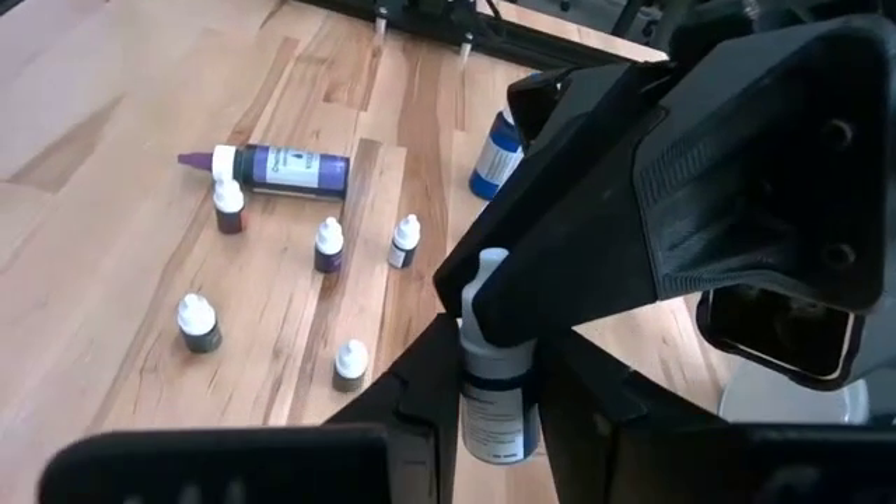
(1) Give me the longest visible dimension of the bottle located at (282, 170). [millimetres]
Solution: About 123 mm.
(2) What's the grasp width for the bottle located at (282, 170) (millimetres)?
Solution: About 34 mm.
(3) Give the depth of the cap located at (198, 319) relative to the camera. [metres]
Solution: About 0.248 m.
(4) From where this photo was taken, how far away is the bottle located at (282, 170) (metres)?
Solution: About 0.335 m.
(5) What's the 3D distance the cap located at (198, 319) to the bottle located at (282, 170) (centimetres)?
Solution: About 13.2 cm.
